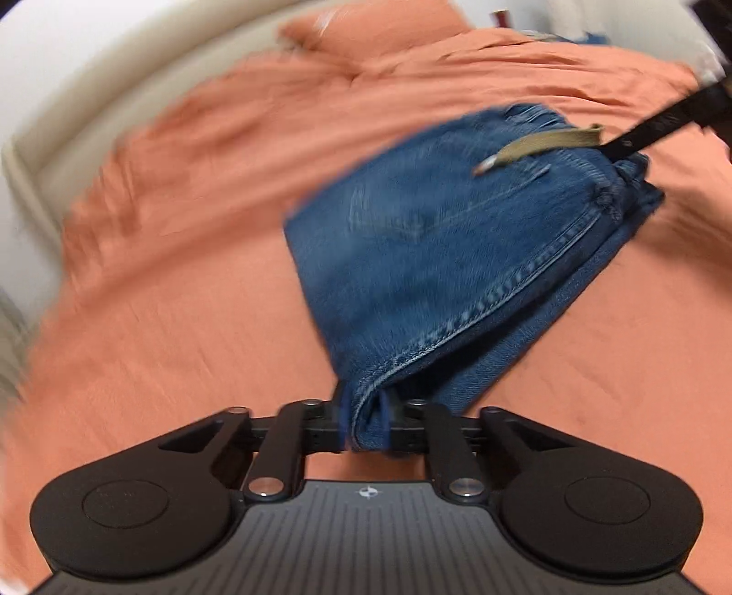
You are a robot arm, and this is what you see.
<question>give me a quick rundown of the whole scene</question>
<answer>A folded piece of blue denim is lying on a bed with a wrinkled orange sheet, and a matching pillow sits near the back. Black gripper jaws at the bottom are at the near end of the denim, and another dark gripper or tool reaches in from the right.</answer>
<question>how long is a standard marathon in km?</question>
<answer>about 42.2 km</answer>
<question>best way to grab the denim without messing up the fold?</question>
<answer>pinch all layers at the edge, lift slowly</answer>
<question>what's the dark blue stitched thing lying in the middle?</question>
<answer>folded denim clothing, looks like jeans</answer>
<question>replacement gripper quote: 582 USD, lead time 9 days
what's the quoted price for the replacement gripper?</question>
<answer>582 USD</answer>
<question>How far back from the lens is the pants at (439,256)? A rough figure will do. Tell me briefly.</question>
<answer>It's 20 cm away.</answer>
<question>What distance separates pixel (309,148) from the camera? A rough figure will do. Tell me briefly.</question>
<answer>About 52 cm.</answer>
<question>Camera-to-pixel (484,449) range? A rough figure will do. Tell me briefly.</question>
<answer>Looks like 9 cm.</answer>
